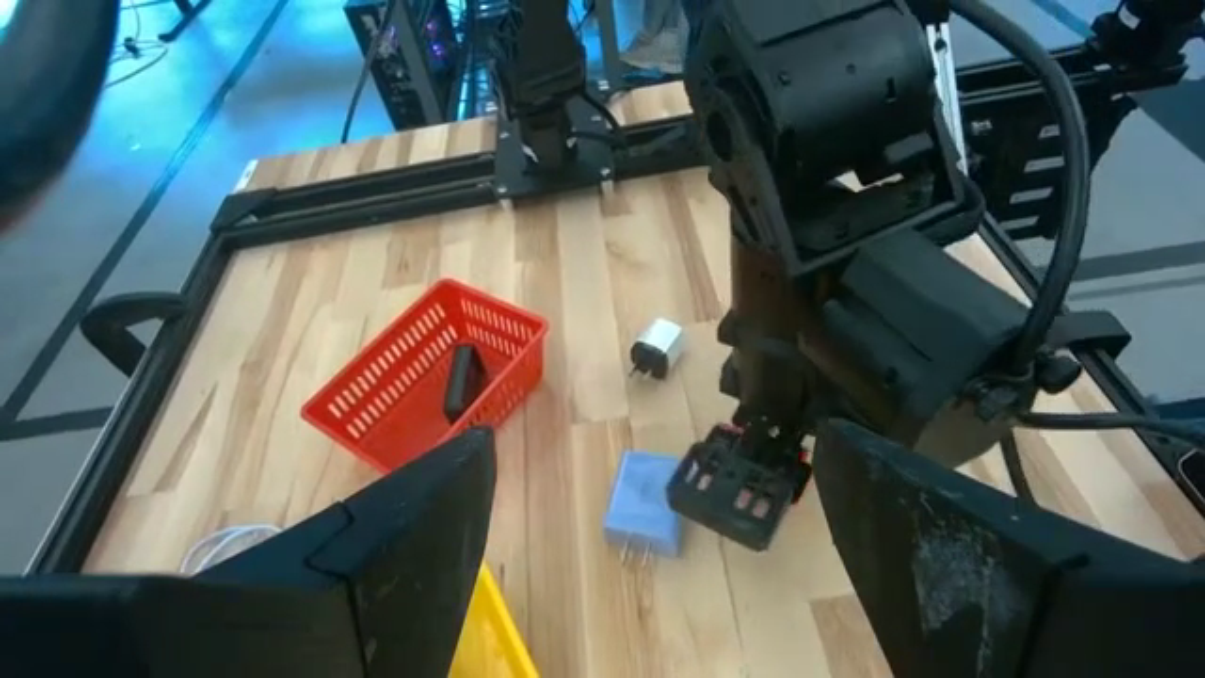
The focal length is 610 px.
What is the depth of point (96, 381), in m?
1.83
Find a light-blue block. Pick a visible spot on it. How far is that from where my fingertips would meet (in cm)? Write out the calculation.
Where the fingertips would meet: pixel (663, 451), depth: about 11.0 cm
Light-blue block: pixel (642, 503), depth: about 37.4 cm
Ahead = object depth - fingertip depth = 37.4 - 11.0 = 26.4 cm
Right of the fingertips: about 1.2 cm
Down from the fingertips: about 7.8 cm
Distance = sqrt(ahead^2 + right^2 + down^2) = sqrt(26.4^2 + 1.2^2 + 7.8^2) = 27.6 cm
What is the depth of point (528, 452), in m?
0.44
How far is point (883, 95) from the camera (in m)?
0.20
